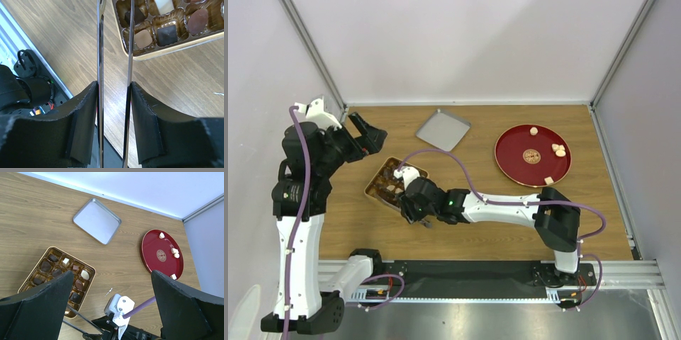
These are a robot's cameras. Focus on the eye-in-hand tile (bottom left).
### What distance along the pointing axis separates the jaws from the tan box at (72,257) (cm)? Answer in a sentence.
In the pointing direction, the distance still to close between the jaws and the tan box at (72,257) is 21.8 centimetres.

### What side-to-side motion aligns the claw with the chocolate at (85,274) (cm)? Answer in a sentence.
The arm's lateral step to align the jaws with the chocolate at (85,274) is 9.9 centimetres to the left.

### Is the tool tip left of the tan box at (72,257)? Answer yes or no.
No.

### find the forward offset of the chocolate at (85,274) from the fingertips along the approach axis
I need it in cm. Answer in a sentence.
Looking down the gripper's axis, the fingertips are behind the chocolate at (85,274) by 18.7 centimetres.

